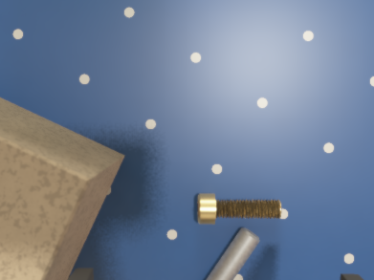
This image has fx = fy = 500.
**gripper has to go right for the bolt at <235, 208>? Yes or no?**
Yes.

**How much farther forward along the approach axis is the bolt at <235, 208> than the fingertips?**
5.8 cm.

